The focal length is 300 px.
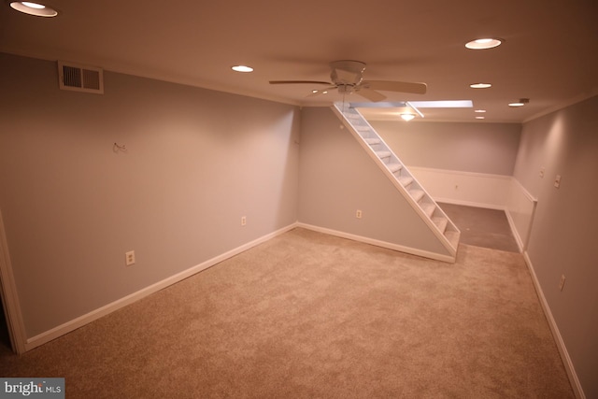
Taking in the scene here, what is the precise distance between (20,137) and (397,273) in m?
3.62

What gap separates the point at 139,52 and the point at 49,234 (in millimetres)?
1433

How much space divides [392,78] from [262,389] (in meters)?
2.41

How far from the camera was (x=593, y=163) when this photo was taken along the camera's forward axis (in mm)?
2326

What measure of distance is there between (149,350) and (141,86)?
2.12m

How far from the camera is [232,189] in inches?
146

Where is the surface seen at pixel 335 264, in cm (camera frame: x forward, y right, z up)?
(374, 46, -81)

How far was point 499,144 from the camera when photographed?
6520 mm

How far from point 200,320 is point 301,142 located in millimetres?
3065

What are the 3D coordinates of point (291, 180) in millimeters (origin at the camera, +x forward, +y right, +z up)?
(4766, -125, 294)

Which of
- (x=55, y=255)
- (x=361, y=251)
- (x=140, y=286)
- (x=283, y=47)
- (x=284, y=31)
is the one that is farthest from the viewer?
(x=361, y=251)

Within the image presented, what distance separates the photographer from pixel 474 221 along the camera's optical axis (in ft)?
18.9

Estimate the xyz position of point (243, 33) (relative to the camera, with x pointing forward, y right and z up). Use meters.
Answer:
(1.45, -0.27, 0.80)

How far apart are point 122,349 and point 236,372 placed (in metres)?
0.88

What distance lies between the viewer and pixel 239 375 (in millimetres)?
2033

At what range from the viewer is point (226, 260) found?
376 centimetres

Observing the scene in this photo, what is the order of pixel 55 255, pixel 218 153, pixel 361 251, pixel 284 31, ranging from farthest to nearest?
1. pixel 361 251
2. pixel 218 153
3. pixel 55 255
4. pixel 284 31

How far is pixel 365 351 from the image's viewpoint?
7.52ft

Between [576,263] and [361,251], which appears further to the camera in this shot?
[361,251]

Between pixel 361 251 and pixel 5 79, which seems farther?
pixel 361 251

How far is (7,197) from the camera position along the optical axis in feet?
6.43

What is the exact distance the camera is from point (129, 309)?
2.69m
